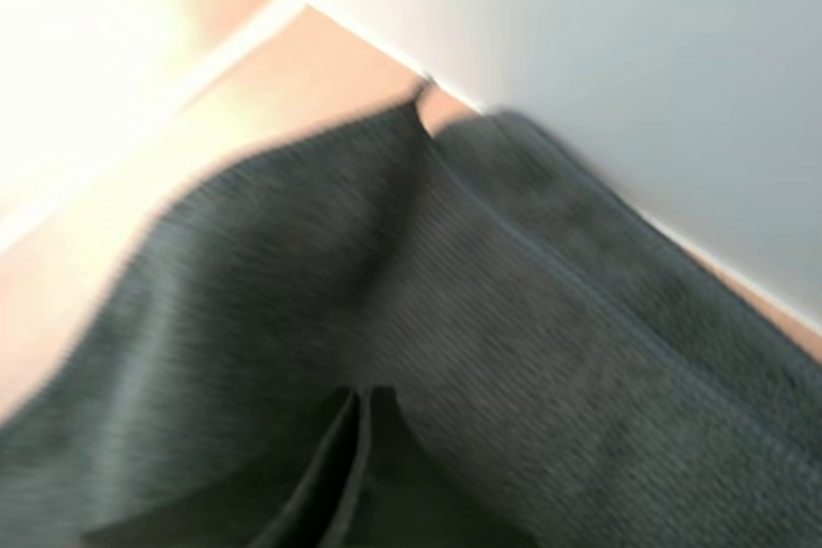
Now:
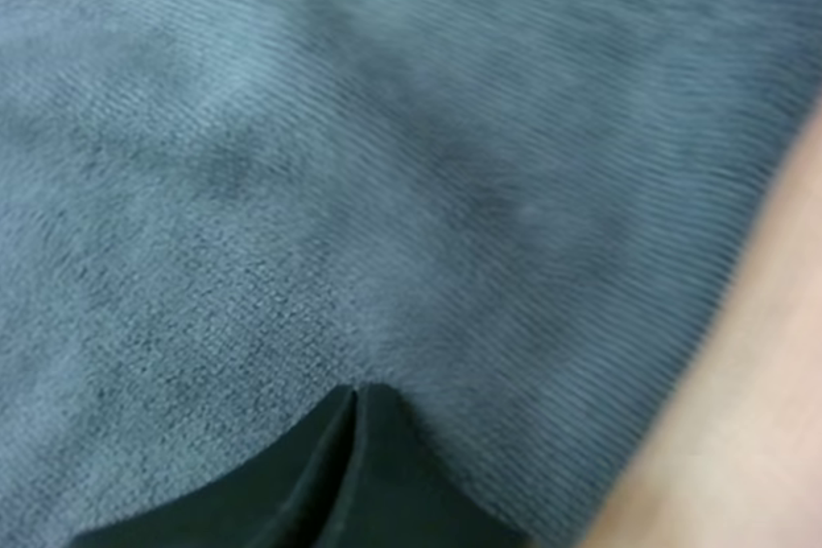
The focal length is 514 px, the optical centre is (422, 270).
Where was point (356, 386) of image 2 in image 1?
moved
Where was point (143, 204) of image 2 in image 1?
out of view
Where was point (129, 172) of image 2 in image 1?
out of view
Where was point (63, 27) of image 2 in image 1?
out of view
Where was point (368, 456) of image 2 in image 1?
on the gripper
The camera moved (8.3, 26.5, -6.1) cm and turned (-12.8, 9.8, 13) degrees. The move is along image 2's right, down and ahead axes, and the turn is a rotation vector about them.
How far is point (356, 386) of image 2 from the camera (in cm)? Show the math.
In image 1: it moved, so can't triangulate
Estimated depth ≈ 11.4 cm
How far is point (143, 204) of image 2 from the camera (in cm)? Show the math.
In image 1: out of view, so can't triangulate
Estimated depth ≈ 12.8 cm
